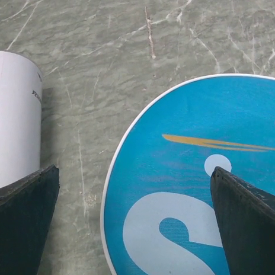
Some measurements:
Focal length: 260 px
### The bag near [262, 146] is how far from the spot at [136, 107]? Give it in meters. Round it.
0.13 meters

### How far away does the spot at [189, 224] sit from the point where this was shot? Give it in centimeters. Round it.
18 centimeters

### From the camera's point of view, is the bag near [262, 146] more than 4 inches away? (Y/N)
Y

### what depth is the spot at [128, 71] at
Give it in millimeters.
301 millimeters

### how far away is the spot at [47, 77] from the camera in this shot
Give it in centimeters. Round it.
31 centimeters

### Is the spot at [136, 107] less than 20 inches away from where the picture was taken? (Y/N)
Y

